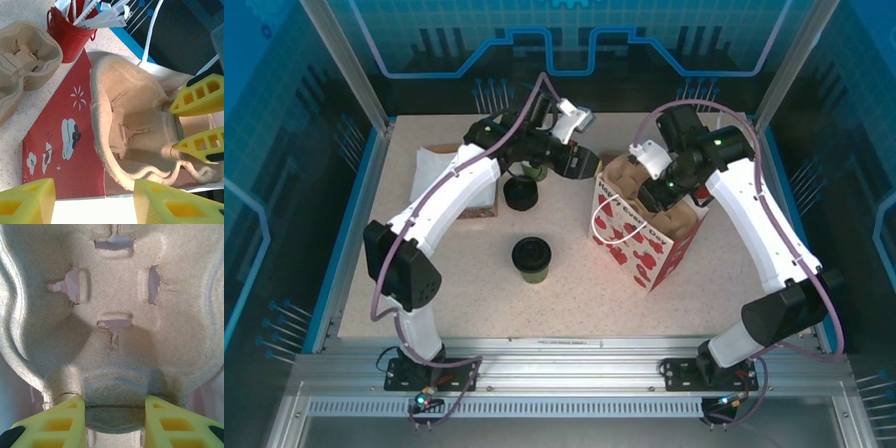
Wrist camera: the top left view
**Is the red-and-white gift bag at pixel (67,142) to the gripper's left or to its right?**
Left

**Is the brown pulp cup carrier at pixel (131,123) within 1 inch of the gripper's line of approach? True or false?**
False

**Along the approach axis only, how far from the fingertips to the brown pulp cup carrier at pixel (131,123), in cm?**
About 10.3 centimeters

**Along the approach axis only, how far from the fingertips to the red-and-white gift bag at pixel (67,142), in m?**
About 0.072 meters

